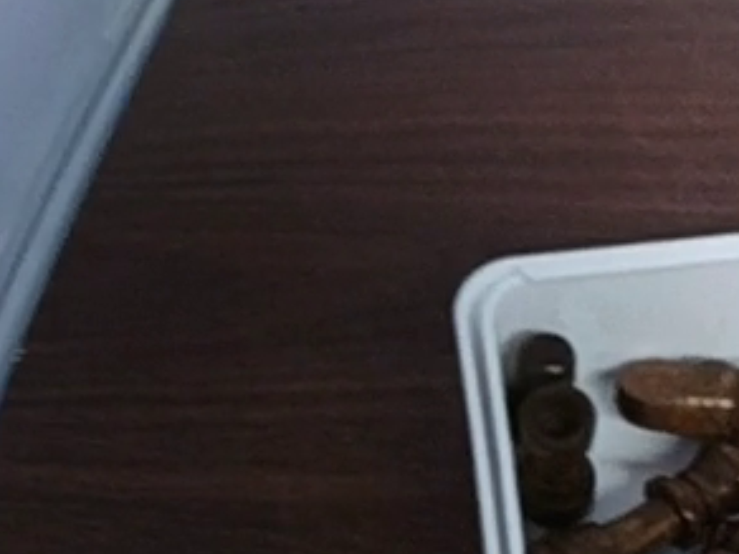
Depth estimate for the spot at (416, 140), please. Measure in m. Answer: Roughly 0.244 metres.
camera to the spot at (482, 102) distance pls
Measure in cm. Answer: I'd estimate 25.1 centimetres.
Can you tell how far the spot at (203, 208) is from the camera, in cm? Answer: 24.0 centimetres, roughly.
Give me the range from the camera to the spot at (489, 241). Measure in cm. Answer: It's about 21.6 centimetres away.
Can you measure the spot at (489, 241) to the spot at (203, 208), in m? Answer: My estimate is 0.082 metres.
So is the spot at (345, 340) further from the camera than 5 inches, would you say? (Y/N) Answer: Y
